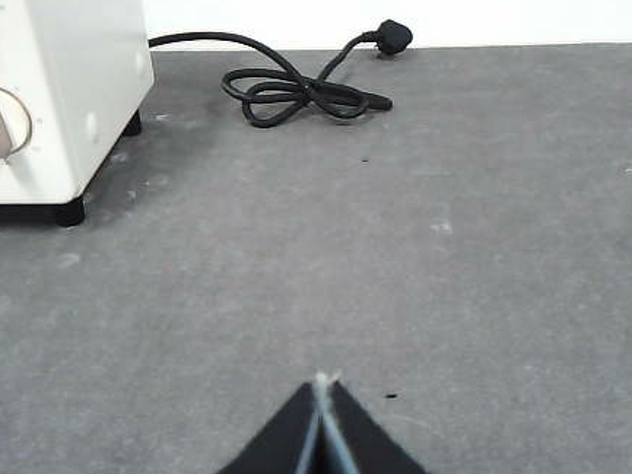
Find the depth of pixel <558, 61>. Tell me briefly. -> It's roughly 691 mm from the lens.
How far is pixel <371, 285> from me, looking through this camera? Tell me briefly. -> The depth is 360 mm.
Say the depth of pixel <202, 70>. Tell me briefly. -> 681 mm from the camera.
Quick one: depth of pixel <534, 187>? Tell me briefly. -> I'd estimate 454 mm.
